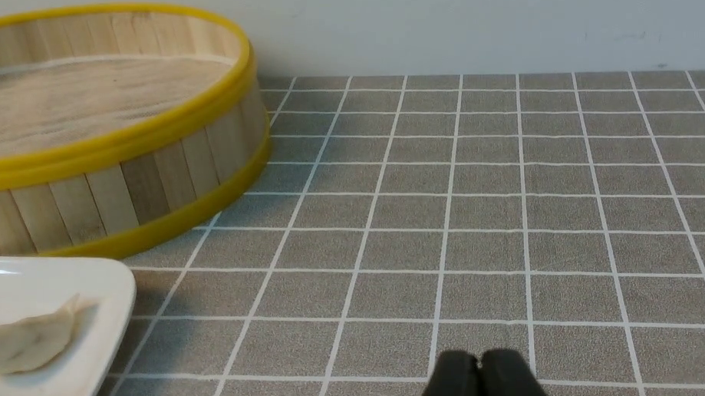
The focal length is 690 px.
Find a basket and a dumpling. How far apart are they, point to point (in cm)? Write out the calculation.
Basket: pixel (104, 172), depth ≈ 35.0 cm
Dumpling: pixel (17, 344), depth ≈ 30.2 cm
Difference across the image ≈ 7.9 cm
Depth difference = 35.0 - 30.2 = 4.8 cm
Distance = √(difference across the image² + depth difference²) = √(7.9² + 4.8²) = 9.2 cm
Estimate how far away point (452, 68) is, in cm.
57.5
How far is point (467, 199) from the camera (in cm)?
42.9
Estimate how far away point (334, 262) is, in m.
0.383
